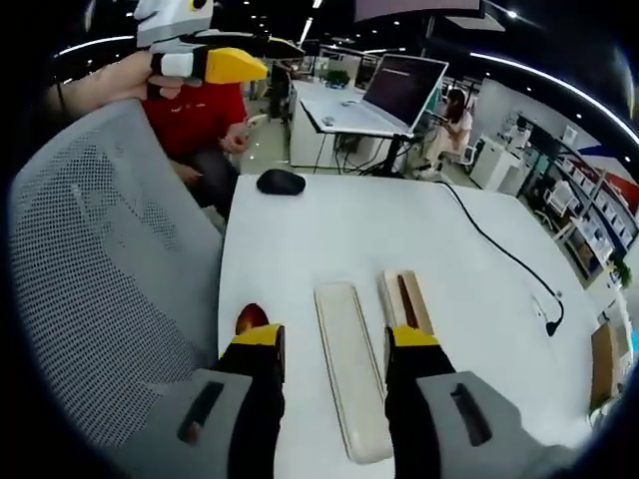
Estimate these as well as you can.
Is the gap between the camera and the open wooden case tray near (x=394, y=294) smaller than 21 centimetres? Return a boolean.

False

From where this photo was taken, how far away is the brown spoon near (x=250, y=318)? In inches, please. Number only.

8.3

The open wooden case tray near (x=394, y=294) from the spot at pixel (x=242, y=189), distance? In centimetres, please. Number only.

35.6

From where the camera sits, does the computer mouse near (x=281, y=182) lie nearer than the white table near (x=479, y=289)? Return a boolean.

False

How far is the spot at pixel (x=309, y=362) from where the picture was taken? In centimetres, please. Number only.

20.1

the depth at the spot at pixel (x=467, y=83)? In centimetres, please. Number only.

398.0

